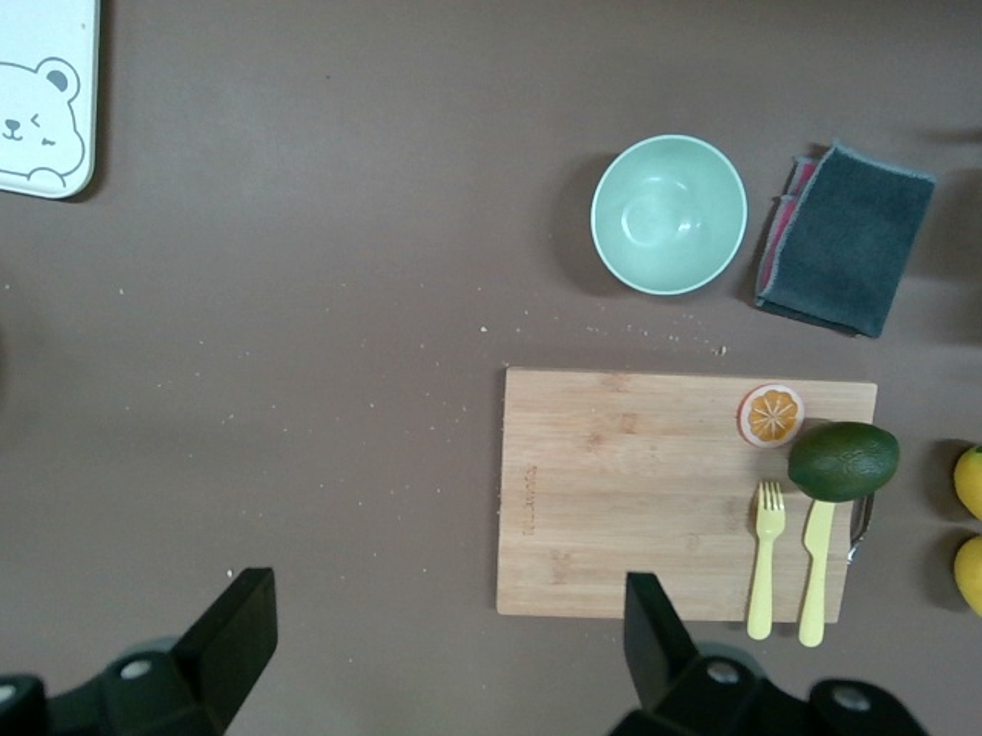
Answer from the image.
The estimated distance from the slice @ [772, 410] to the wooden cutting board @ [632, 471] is 13 cm.
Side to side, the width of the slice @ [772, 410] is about 6 cm.
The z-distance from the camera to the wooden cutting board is 53 cm.
